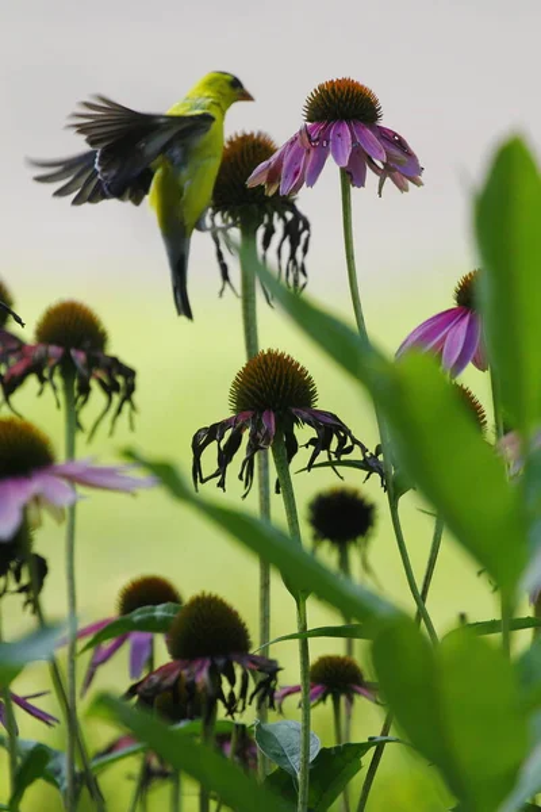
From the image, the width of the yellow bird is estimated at 4.1 inches.
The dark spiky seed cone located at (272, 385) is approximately 1.2 inches in width.
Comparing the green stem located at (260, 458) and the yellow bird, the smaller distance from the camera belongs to the green stem.
